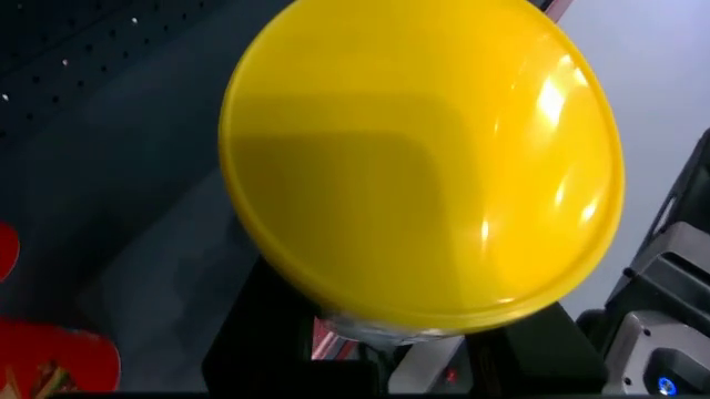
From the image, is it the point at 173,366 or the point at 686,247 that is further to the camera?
the point at 686,247

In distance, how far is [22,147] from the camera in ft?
1.051

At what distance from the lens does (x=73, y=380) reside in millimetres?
203

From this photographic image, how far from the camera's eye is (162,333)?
0.859ft

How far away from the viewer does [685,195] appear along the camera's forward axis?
469 millimetres

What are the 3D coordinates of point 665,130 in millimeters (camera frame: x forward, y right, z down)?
(533, 456, -112)

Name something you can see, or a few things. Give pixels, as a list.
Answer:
- yellow lid (422,166)

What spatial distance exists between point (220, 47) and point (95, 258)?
0.798 ft

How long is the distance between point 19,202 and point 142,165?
98mm

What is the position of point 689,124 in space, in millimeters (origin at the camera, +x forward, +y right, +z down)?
(541, 498, -122)

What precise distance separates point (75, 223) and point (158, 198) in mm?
65

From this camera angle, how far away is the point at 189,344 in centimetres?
26.0

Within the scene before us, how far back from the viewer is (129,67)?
0.362 meters

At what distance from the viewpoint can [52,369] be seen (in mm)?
189

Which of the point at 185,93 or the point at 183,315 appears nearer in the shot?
the point at 183,315

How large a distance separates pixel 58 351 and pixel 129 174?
166 mm

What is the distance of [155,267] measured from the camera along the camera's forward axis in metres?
0.283
